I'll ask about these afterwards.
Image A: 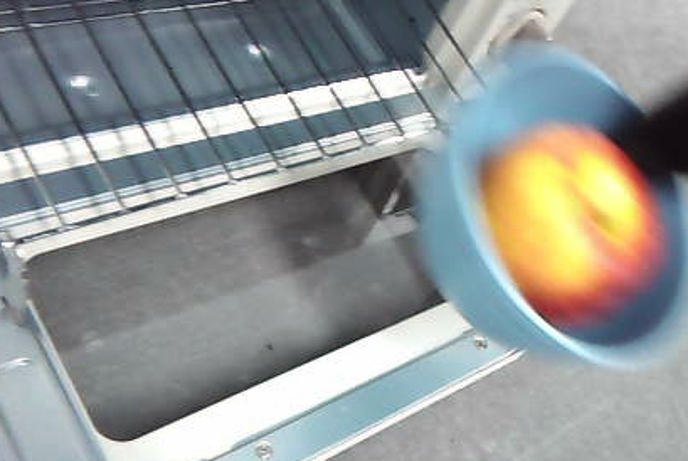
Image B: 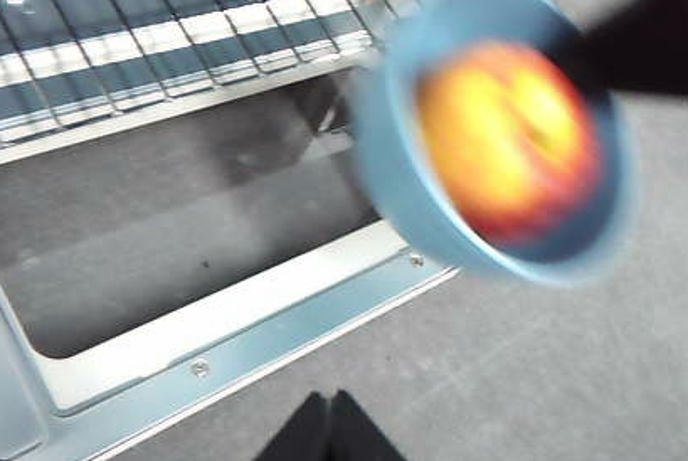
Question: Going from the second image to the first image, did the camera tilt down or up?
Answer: up

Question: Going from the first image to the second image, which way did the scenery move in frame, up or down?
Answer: up

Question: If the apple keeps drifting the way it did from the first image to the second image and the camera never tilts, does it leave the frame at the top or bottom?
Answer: top

